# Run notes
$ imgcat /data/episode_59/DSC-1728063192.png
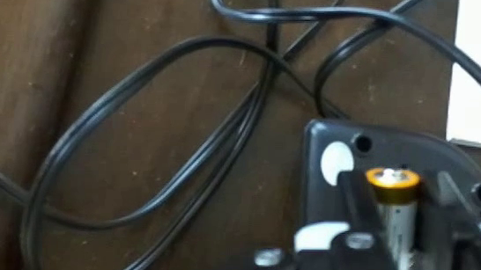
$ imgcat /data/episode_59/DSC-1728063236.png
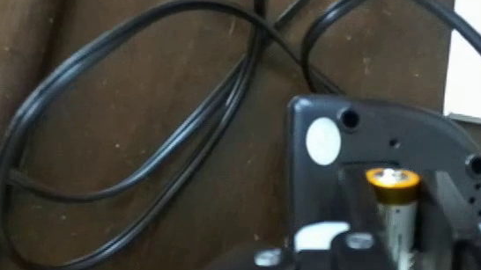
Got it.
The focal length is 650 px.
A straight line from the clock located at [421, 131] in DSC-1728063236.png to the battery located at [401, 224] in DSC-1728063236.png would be 3.9 cm long.
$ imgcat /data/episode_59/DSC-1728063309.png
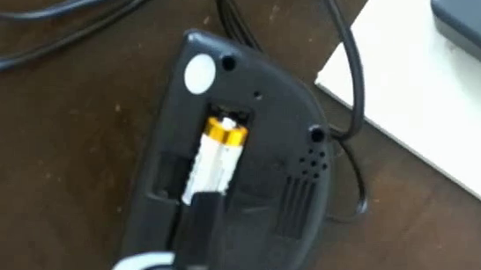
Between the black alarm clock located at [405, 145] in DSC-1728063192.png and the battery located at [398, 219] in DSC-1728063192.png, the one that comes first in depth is the battery.
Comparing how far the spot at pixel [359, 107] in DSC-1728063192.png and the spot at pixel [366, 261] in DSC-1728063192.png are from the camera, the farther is the spot at pixel [359, 107] in DSC-1728063192.png.
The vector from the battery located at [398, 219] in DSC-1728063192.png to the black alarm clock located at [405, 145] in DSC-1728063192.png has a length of 4.3 cm.
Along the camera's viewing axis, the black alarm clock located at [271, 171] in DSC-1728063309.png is 22.2 cm out.
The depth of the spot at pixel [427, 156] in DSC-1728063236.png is 18.4 cm.
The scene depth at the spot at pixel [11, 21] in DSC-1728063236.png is 21.7 cm.
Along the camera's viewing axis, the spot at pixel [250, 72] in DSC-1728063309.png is 22.1 cm out.
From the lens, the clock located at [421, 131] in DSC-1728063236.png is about 18.6 cm away.
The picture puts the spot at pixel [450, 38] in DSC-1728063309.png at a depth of 24.8 cm.
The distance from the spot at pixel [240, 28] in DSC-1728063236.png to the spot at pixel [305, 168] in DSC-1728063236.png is 7.0 cm.
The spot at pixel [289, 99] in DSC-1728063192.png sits 23.9 cm from the camera.
